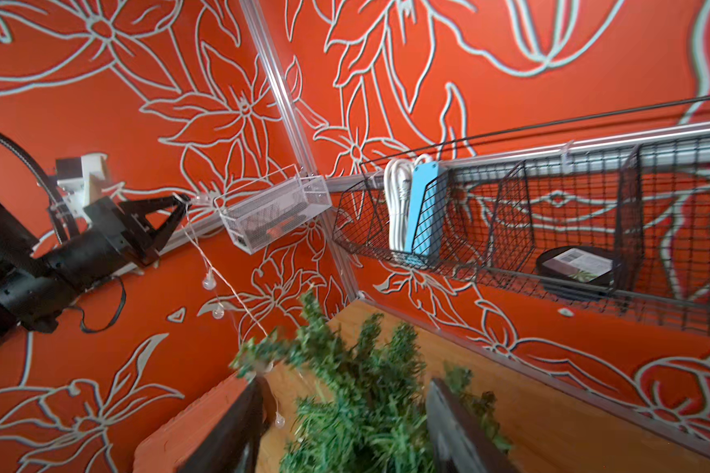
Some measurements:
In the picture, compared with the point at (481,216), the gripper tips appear lower.
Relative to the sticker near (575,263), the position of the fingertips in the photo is lower.
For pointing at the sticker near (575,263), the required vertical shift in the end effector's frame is down.
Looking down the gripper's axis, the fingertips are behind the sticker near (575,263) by 8.5 in.
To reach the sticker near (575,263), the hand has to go right.
